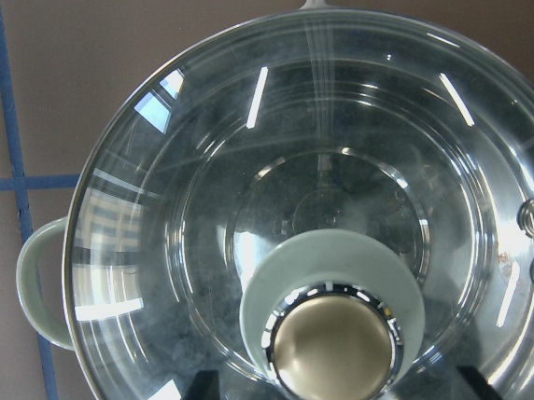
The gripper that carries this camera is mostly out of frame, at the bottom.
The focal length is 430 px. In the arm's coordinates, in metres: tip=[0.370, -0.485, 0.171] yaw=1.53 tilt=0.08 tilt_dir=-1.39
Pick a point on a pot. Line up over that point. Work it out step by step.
Pot: pixel (324, 163)
Going straight down, the gripper lands at: (333, 381)
Error right in the image ≈ -0.005 m
Error up in the image ≈ 0.083 m
Image right, in the arm's axes = (cos(yaw), sin(yaw)) = (cos(1.53), sin(1.53)) = (0.041, 0.999)
Image up, in the arm's axes = (-sin(yaw), cos(yaw)) = (-0.999, 0.041)
Move = error right * image right + error up * image up = -0.005 * (0.041, 0.999) + 0.083 * (-0.999, 0.041) = (-0.083, -0.002) m
Target = tip + move = (0.370, -0.485) + (-0.083, -0.002) = (0.287, -0.487) m
Length of the move = sqrt((-0.083)^2 + (-0.002)^2) = 0.083 m
Lined up before the move (within 0.02 m)? 0.083 >= 0.02, so no
